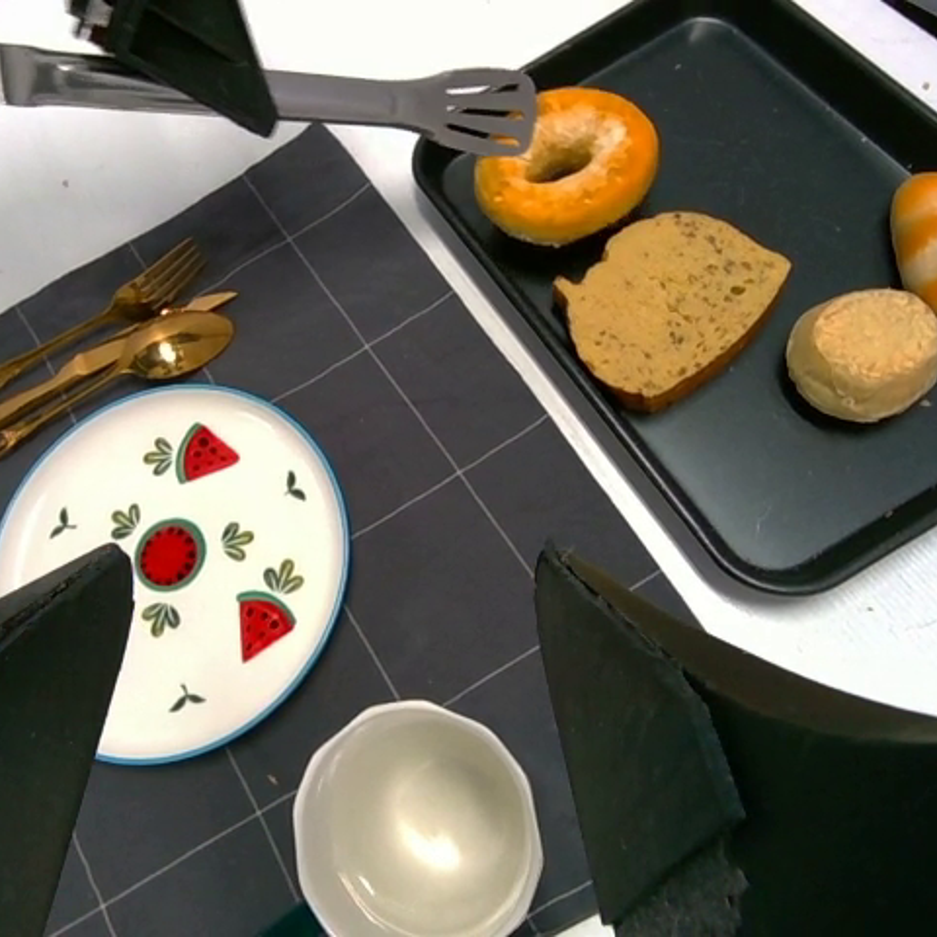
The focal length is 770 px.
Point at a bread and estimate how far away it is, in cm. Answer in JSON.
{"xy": [684, 287], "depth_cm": 39.5}
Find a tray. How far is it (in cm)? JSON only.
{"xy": [791, 141], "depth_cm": 43.3}
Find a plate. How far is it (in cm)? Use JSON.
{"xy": [198, 477], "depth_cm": 43.3}
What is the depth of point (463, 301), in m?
0.445
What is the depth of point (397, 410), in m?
0.426
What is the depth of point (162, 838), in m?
0.371
